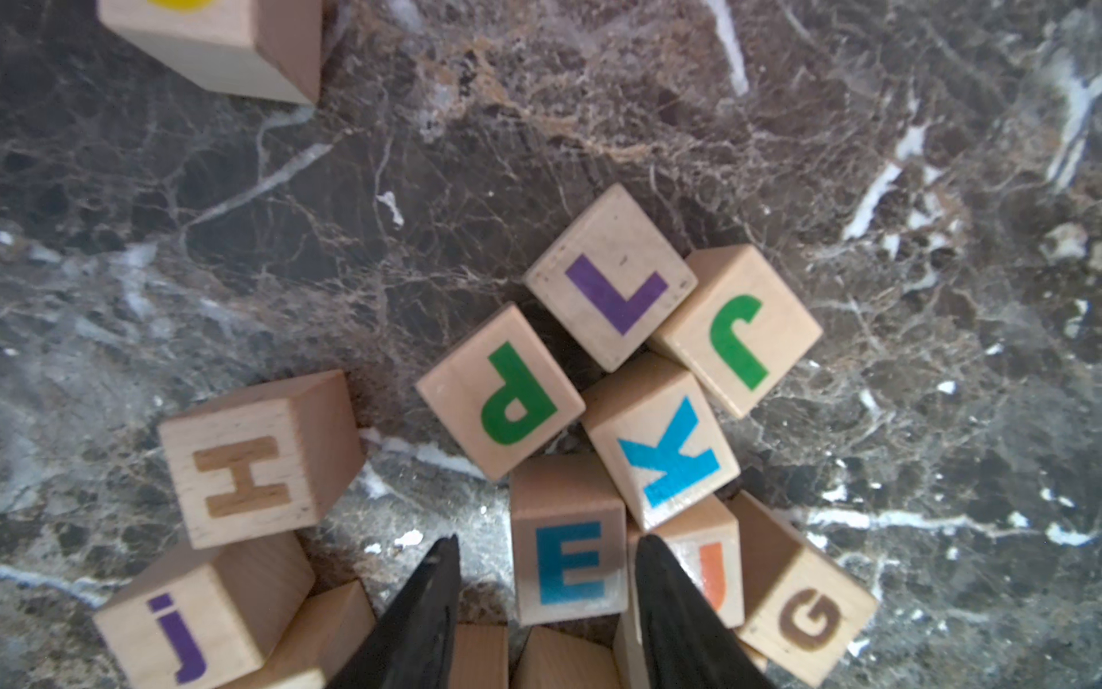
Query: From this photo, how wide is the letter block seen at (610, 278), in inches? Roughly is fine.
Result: 1
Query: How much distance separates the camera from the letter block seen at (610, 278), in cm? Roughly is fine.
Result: 9
